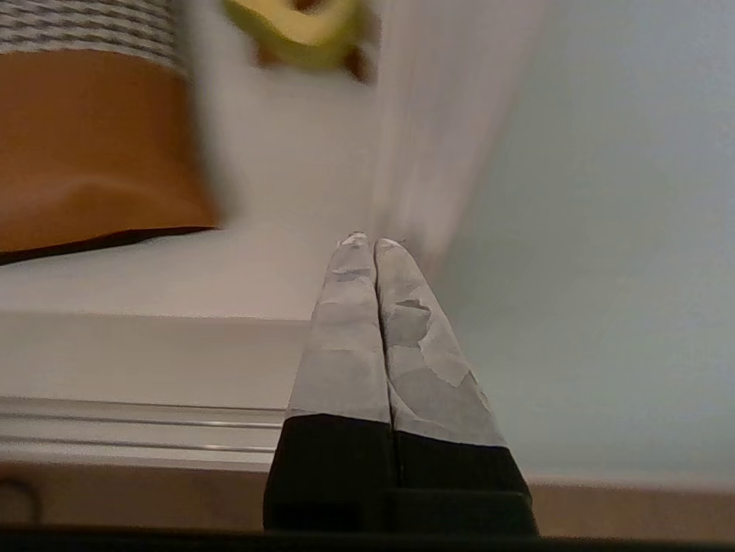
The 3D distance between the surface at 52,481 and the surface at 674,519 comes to 118.9cm.
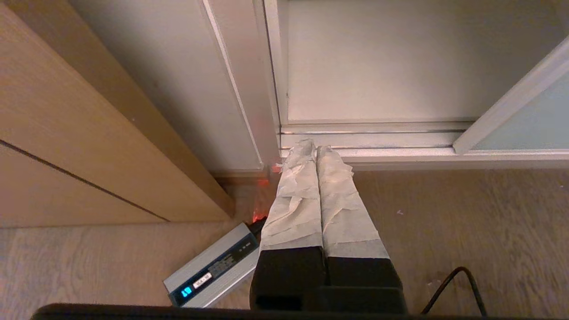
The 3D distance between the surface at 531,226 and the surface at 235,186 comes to 68.6cm.
